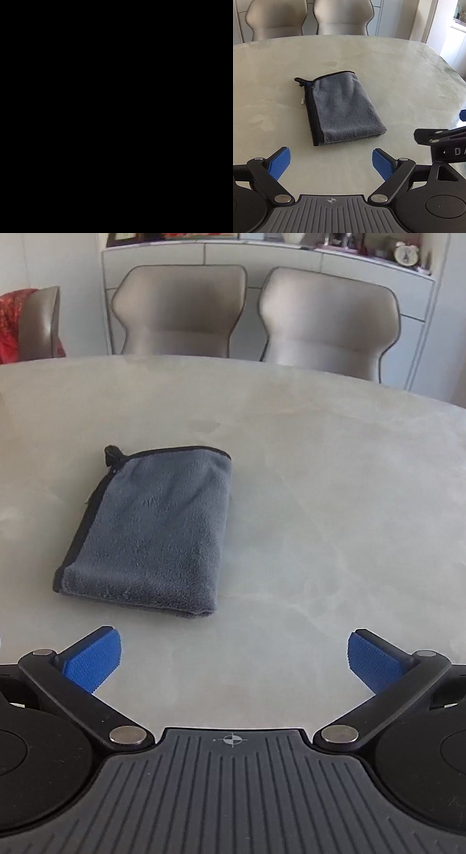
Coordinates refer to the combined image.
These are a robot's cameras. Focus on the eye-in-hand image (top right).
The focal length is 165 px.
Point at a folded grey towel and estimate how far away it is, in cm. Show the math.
Position in the image: (344, 108)
Edge pixels: (308, 115), (369, 97)
Apparent size = √((369 - 308)² + (115 - 97)²) = 64 px
True size ≈ 14.3 cm
Depth = focal length × true size / apparent size = 165 × 14.3 / 64 = 36.9 cm
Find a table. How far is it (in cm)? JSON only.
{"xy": [243, 95], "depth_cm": 38.9}
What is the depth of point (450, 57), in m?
1.505
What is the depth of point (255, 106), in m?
0.364
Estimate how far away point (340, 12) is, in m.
1.049
